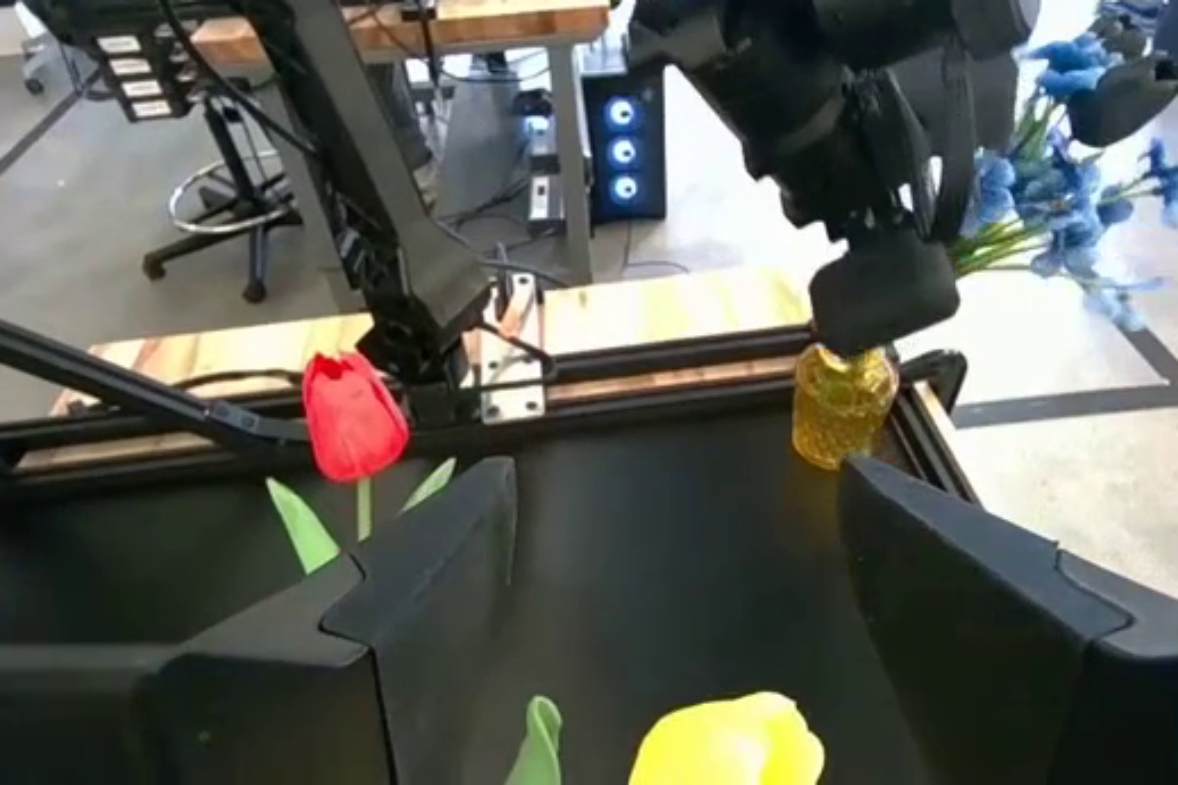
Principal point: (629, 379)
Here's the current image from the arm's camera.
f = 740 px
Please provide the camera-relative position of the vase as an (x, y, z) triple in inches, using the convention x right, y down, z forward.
(6.0, 0.5, 20.1)
